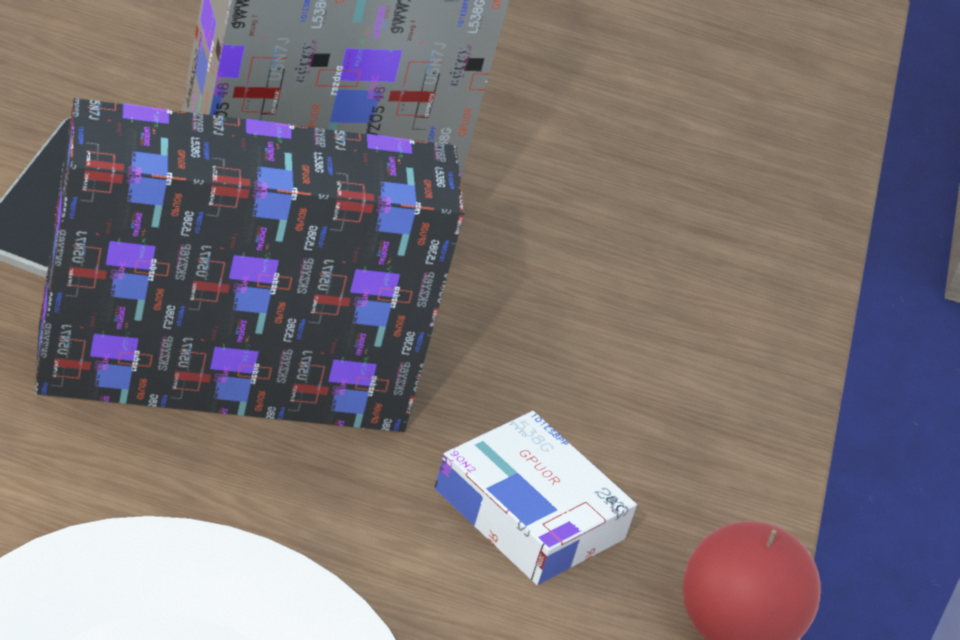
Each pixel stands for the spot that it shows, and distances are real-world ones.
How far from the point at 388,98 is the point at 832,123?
421 mm

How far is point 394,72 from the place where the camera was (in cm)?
160.9

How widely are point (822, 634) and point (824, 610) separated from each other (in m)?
0.031

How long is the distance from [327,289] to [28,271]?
0.679 feet

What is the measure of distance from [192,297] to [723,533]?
309 millimetres

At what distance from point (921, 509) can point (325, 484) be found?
4.222ft

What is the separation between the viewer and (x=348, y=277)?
152.3 cm

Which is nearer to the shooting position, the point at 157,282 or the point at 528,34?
the point at 157,282

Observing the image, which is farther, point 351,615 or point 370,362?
point 370,362

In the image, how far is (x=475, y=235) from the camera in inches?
68.95

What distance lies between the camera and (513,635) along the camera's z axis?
150.2cm

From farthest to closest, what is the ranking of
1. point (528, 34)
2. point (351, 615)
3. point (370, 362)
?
point (528, 34) > point (370, 362) > point (351, 615)

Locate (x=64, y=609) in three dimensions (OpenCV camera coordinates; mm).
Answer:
(-209, 146, 1436)

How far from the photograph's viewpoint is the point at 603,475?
1.569 metres

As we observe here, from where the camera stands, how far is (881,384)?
286.7cm

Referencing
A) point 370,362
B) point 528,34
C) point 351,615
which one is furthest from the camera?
point 528,34

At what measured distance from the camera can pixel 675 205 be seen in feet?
5.967

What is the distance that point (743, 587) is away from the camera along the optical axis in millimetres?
1484

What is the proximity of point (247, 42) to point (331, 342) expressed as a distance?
0.172 metres

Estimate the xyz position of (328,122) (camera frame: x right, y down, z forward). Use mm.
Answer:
(-86, -112, 1622)

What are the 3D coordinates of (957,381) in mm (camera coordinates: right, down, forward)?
(484, 62, 2897)

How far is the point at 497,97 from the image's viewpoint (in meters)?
1.866
